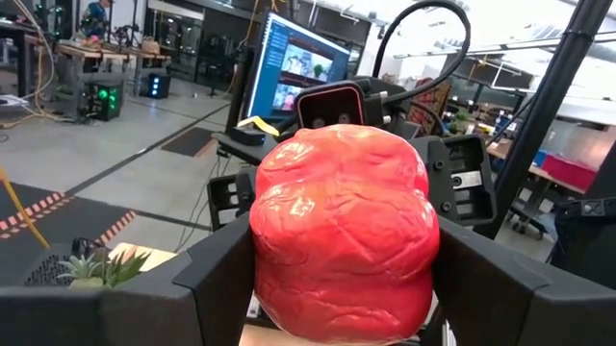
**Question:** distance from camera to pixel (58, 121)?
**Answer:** It's 349.1 cm away.

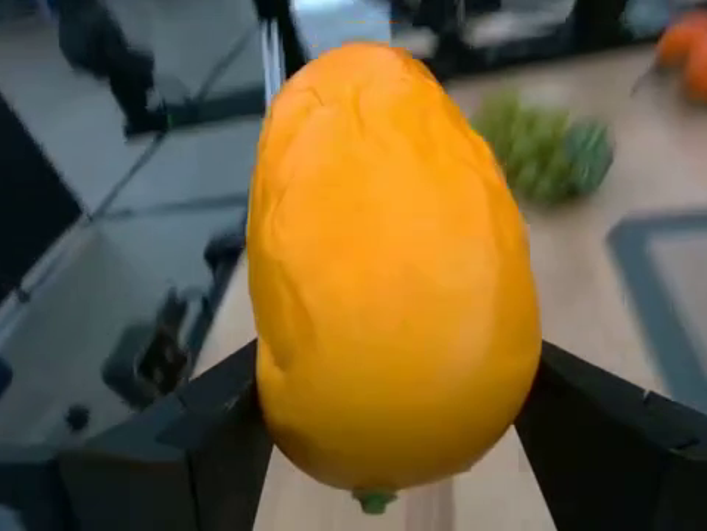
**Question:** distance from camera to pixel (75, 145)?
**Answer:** It's 299.9 cm away.

